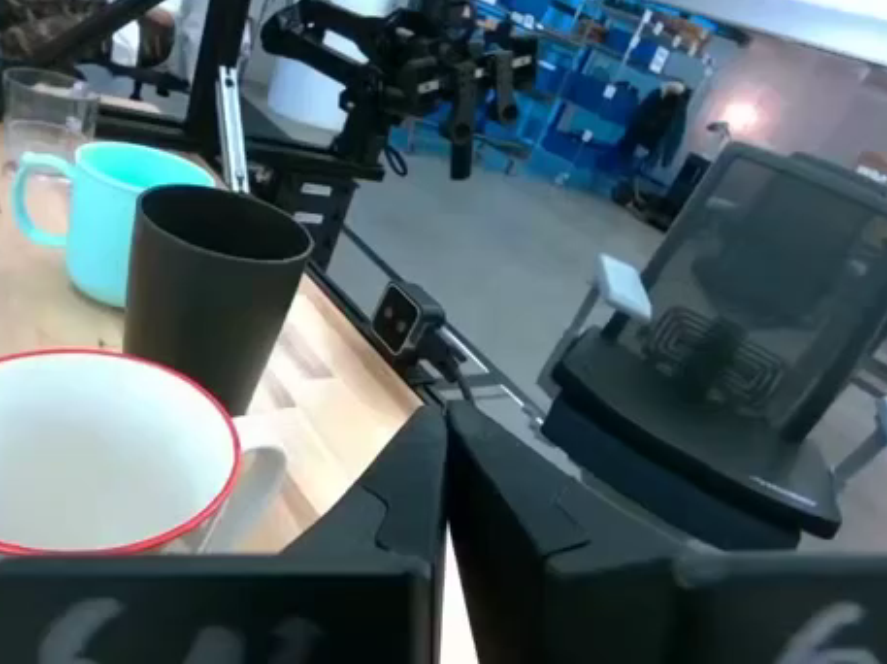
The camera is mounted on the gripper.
1. If this photo were flipped horizontally, which side of the white mug at <51, 443> would the tall black cup at <193, 321> appear on, left or right?
A: left
B: right
A
2. Seen from the camera, which direction should I sweep my arm to get from the white mug at <51, 443> over to the tall black cup at <193, 321>: left or right?
A: left
B: right
B
3. If you rotated this photo by 180 degrees, would the tall black cup at <193, 321> be the higher of the two, compared with the cyan mug at <98, 187>?
A: no
B: yes
B
